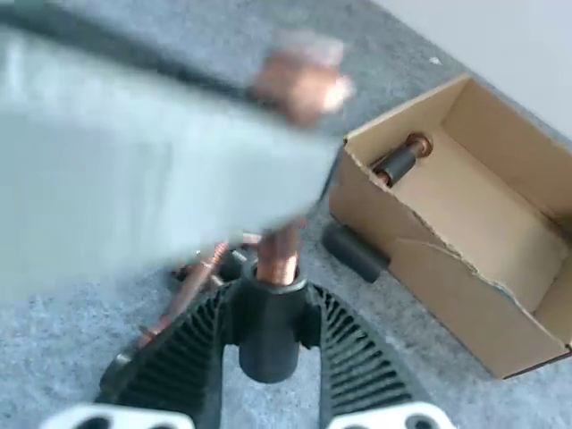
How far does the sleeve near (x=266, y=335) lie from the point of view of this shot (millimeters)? 107
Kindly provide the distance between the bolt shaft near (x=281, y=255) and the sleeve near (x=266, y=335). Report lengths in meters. 0.024
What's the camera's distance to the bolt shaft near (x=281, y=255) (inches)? 3.9
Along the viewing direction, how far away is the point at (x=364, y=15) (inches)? 17.7
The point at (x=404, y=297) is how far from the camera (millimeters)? 241
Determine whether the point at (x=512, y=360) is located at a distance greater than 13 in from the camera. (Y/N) N
